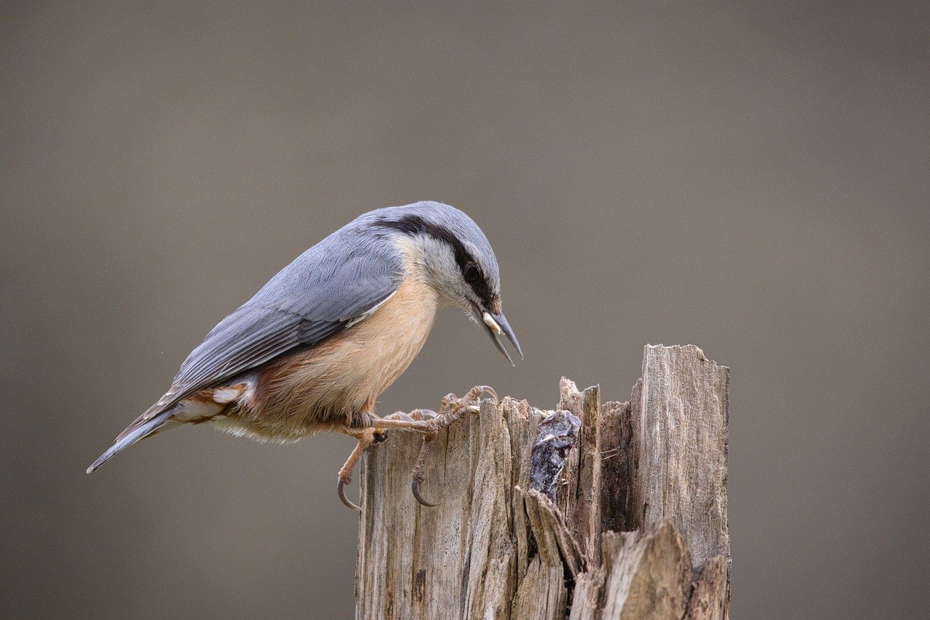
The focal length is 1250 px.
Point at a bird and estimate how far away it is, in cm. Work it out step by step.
Location: (339, 338)
Endpoints: (90, 472), (492, 249)
Size in the image = √((492 − 90)² + (472 − 249)²) = 460 px
True size ≈ 12.0 cm
Depth = focal length × true size / size in the image = 1250 × 12.0 / 460 = 32.6 cm
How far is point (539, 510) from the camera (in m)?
0.26
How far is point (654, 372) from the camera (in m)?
0.27
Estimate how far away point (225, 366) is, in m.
0.32
